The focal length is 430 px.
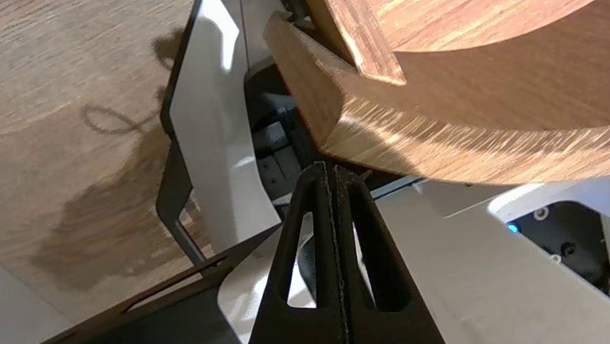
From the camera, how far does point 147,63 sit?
72.8 cm

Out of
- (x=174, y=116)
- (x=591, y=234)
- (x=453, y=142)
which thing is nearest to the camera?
(x=453, y=142)

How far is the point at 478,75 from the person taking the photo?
0.636ft

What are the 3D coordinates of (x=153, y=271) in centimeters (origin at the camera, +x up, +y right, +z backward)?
(-21.8, -33.3, -92.3)

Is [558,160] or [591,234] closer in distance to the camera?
[558,160]

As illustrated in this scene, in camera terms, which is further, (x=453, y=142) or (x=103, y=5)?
(x=103, y=5)

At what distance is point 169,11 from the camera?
69.9 centimetres

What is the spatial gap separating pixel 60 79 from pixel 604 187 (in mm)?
761

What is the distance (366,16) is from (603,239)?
256mm

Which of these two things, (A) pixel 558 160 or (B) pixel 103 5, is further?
(B) pixel 103 5

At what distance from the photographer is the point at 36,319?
870 mm

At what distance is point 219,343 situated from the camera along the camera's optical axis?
0.892ft

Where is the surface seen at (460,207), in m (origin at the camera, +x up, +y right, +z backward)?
(-0.018, 0.079, -0.219)

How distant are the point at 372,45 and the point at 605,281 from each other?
285 mm

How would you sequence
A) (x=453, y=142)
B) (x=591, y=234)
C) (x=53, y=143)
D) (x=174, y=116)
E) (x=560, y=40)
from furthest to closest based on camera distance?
(x=53, y=143) → (x=174, y=116) → (x=591, y=234) → (x=560, y=40) → (x=453, y=142)

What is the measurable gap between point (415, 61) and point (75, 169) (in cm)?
75.3

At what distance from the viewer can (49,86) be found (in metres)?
0.71

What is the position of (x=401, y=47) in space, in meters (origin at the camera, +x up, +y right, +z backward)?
(0.063, 0.049, -0.222)

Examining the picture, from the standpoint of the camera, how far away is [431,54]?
22.3cm

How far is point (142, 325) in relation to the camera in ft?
0.87

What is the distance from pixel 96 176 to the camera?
80.0 centimetres

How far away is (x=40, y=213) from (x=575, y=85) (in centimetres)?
89.4

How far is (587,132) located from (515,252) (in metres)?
0.06
